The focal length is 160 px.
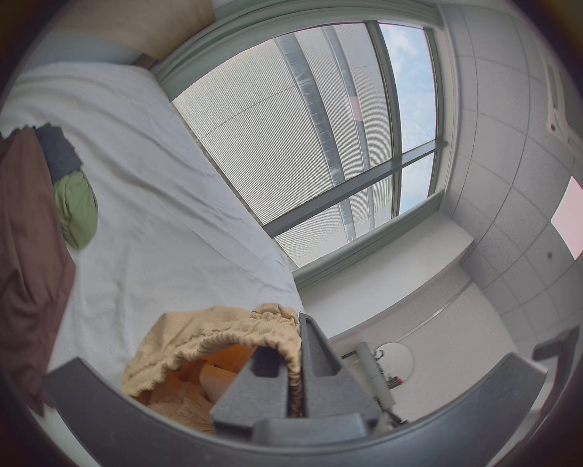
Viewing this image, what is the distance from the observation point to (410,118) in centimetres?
118.1

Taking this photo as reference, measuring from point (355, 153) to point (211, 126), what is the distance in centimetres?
126.3

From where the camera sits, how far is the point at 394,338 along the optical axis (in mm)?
1836

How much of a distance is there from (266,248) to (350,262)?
135.1 centimetres

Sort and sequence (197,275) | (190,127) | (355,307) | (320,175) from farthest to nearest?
(355,307) > (320,175) > (190,127) > (197,275)

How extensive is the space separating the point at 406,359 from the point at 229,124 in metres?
3.468

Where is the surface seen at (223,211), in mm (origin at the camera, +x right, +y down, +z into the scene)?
(-359, -116, 783)

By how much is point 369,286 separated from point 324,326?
2.518 ft

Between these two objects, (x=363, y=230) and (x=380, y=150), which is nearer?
(x=380, y=150)

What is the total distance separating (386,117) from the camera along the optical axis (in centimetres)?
115.3

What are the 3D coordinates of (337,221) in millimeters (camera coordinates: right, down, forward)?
(519, -131, 1700)

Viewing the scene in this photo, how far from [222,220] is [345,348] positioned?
100.62 inches

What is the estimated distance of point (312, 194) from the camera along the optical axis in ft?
5.009

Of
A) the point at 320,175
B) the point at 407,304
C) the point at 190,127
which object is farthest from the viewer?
the point at 407,304

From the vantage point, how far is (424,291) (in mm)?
1930

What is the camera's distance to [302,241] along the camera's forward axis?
1.743 meters

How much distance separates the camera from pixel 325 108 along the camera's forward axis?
1011 mm

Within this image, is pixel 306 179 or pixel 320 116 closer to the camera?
pixel 320 116

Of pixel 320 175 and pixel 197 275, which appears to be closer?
pixel 197 275

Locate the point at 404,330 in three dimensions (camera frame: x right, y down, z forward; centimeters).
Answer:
(175.2, 148.5, 183.3)

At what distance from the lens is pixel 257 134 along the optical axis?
102.6 cm

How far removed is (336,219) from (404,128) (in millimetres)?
1300

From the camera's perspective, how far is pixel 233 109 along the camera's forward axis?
861 mm
